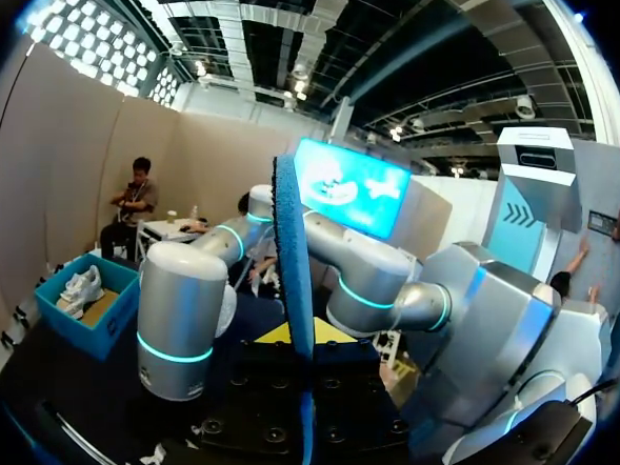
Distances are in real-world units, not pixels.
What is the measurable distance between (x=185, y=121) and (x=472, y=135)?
6.576 meters

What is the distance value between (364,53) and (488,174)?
526.9cm

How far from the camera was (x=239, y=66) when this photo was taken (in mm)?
4335

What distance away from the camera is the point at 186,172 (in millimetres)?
2204

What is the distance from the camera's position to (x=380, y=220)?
1.885 metres

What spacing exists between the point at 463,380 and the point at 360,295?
31.5 centimetres

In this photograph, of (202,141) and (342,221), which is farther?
(202,141)

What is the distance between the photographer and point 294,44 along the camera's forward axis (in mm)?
3605

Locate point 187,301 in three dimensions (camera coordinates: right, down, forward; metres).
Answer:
(-0.116, 0.066, 0.182)

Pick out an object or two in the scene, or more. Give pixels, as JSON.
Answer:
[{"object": "insole", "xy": [293, 249]}]

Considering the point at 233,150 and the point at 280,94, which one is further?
the point at 280,94

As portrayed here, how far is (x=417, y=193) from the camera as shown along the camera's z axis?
234.7cm

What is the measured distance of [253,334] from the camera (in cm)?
83.4

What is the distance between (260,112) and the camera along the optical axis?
646.1 centimetres

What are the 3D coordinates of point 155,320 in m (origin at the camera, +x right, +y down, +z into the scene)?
(-0.153, 0.087, 0.169)

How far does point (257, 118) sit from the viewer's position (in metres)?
6.500

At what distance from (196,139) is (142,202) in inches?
36.79

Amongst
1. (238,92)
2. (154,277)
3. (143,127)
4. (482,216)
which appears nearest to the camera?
(154,277)
